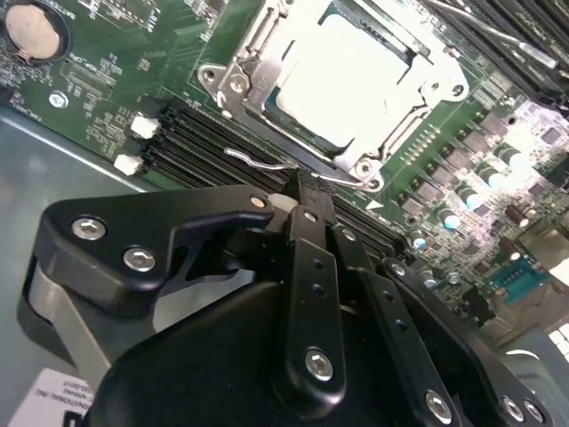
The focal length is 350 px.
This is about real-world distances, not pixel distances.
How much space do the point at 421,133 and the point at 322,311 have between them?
4.76 inches

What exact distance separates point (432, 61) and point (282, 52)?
6.3cm

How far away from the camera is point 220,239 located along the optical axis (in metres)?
0.105

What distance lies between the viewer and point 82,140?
16.8 centimetres

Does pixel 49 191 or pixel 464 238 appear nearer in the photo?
pixel 49 191

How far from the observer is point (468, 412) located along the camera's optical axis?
8.1cm

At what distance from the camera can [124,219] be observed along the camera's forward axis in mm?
77

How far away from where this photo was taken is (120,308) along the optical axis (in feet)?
0.218

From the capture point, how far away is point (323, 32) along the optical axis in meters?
0.136

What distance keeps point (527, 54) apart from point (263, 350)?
0.518ft

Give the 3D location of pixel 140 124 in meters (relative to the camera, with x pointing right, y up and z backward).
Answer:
(-0.059, 0.036, -0.145)

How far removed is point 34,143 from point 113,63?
0.051 meters

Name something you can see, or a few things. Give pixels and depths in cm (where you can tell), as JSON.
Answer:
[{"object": "cpu cover", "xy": [251, 100], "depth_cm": 15.1}, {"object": "thin wire locking lever", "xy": [254, 163]}]

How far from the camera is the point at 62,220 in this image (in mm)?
69

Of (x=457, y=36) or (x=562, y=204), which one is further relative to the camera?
(x=562, y=204)

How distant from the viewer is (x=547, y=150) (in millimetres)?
169

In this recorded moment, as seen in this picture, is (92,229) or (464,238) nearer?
(92,229)

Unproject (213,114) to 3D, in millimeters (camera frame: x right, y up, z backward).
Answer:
(-32, 45, -161)
